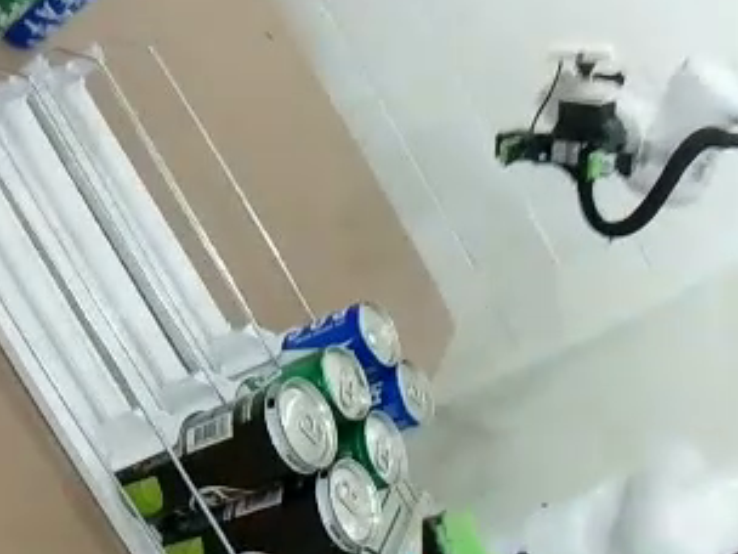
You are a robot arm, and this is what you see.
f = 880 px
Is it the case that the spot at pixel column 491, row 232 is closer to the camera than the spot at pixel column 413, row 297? no
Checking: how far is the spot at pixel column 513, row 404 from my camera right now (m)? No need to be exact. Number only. 2.3
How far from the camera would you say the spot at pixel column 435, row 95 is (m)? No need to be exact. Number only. 2.1
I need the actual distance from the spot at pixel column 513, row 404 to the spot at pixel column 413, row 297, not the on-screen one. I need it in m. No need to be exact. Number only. 1.3
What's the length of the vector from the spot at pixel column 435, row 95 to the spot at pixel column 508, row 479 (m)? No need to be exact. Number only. 1.0
